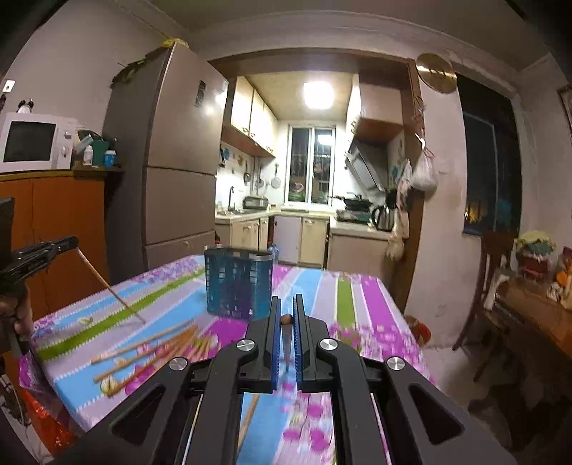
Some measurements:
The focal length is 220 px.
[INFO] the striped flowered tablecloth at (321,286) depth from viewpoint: 0.64 m
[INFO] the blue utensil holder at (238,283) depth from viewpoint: 0.41 m
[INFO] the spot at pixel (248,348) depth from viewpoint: 0.07 m
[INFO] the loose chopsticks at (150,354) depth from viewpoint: 0.28 m
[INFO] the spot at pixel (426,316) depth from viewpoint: 1.28 m
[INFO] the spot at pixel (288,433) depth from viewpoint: 0.18 m
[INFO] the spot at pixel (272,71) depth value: 1.40 m
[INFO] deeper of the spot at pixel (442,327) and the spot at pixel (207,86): The spot at pixel (442,327)
